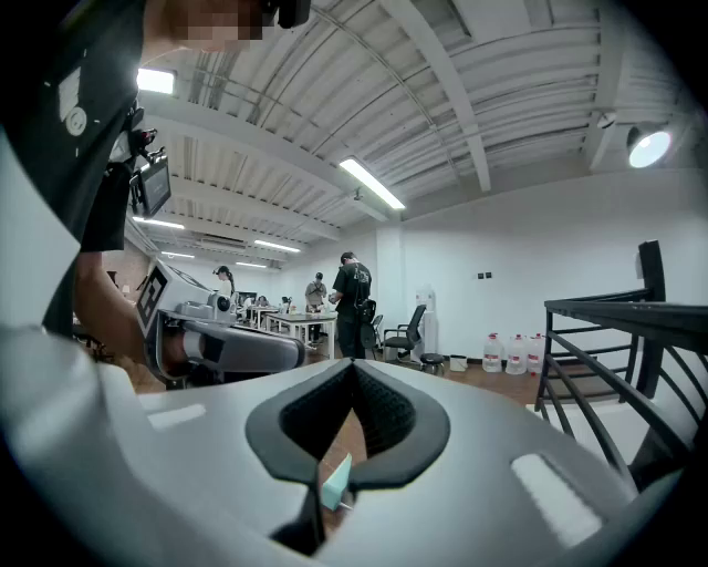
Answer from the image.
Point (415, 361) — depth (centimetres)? Roughly 240.5 centimetres from the viewpoint.
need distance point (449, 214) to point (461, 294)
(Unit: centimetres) My estimate is 139.2 centimetres.
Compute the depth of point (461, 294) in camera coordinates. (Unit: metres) Roughly 2.390 metres from the viewpoint.
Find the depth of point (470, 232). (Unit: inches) Somewhere near 91.7 inches.
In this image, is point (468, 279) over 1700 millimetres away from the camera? Yes
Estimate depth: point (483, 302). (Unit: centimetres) The depth is 214.3 centimetres.
